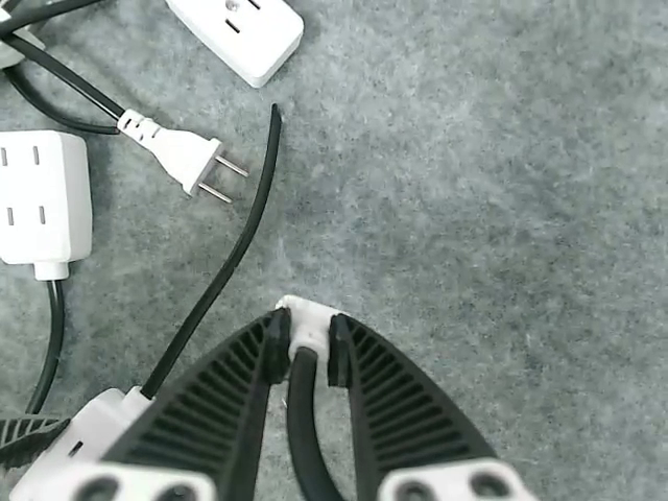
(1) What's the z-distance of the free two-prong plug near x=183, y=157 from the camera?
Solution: The depth is 7.6 in.
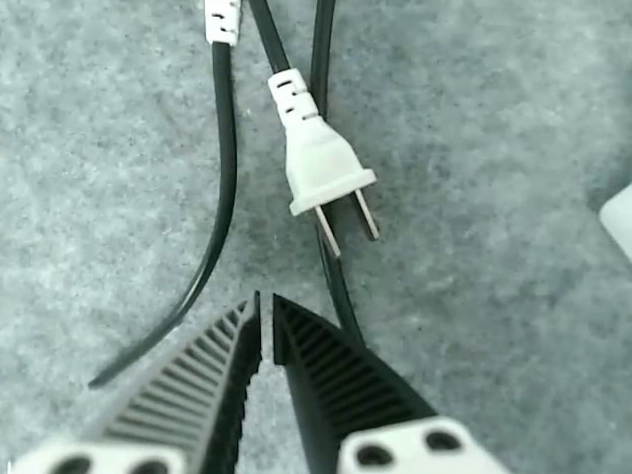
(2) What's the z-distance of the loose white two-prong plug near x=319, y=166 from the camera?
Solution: The depth is 4.1 in.
